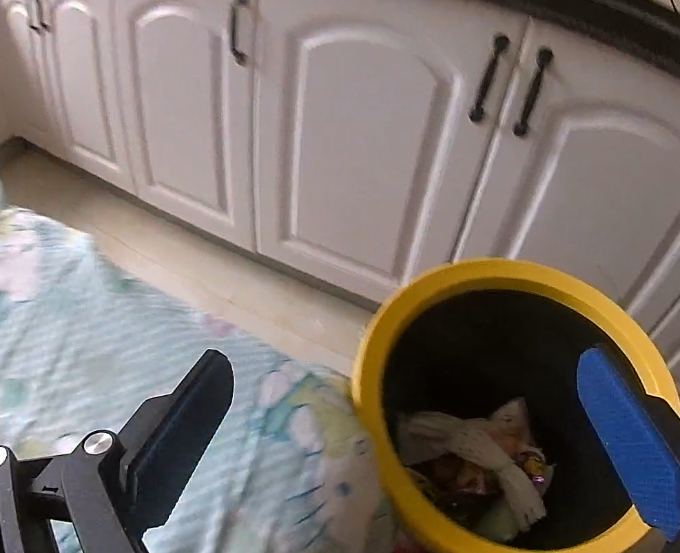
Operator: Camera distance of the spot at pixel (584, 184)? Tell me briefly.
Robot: 511 millimetres, roughly.
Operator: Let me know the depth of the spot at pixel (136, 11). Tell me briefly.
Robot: 651 millimetres or so.
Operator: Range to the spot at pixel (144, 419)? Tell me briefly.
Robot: Depth: 82 millimetres.
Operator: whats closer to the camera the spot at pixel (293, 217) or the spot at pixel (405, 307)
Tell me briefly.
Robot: The closer one is the spot at pixel (405, 307).
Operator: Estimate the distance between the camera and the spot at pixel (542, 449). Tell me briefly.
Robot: That's 418 millimetres.
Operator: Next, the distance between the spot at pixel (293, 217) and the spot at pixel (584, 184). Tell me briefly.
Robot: Roughly 526 millimetres in a straight line.
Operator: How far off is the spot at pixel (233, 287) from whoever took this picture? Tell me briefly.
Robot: Looks like 987 millimetres.
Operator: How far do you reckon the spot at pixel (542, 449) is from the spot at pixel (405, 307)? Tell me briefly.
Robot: About 265 millimetres.
